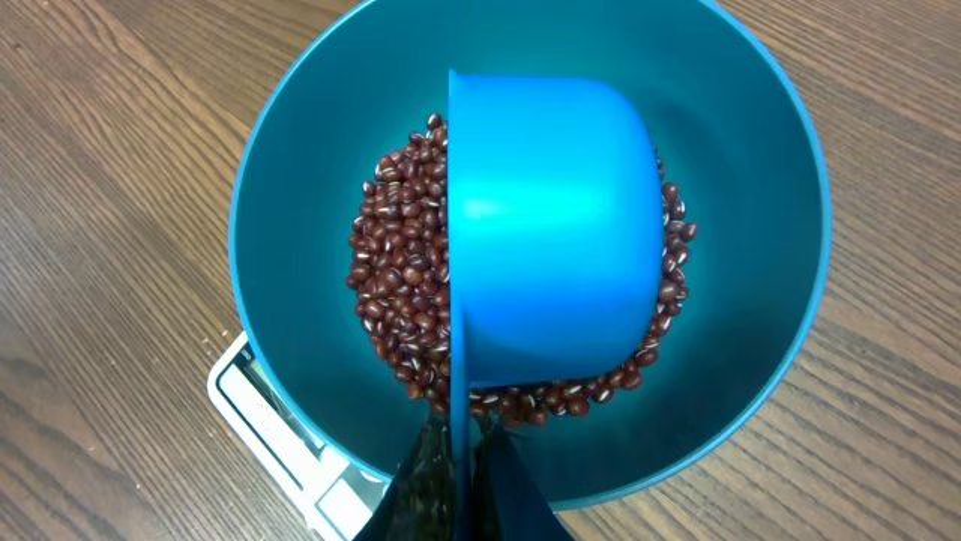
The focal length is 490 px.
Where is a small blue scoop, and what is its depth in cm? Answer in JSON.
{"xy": [556, 226], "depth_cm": 9.9}
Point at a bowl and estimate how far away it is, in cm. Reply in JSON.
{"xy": [698, 77], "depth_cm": 15.7}
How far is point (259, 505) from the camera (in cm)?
22.2
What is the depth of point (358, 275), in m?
0.189
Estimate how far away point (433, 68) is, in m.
0.190
